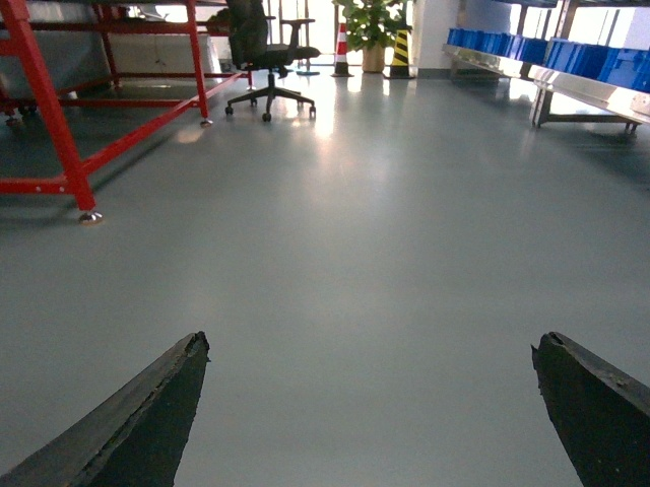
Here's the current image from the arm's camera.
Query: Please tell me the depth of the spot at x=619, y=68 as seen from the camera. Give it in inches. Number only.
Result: 69.8
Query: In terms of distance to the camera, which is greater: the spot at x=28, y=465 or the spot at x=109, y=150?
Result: spot at x=109, y=150
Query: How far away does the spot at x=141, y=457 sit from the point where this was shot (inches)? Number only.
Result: 2.9
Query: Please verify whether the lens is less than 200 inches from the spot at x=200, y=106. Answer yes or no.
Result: yes
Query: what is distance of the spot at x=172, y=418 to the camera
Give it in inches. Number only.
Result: 3.2
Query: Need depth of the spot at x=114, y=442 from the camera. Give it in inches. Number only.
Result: 2.6
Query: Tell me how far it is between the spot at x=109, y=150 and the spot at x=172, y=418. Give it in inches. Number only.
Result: 74.2
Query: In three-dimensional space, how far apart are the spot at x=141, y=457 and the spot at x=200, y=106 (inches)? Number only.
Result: 111.7
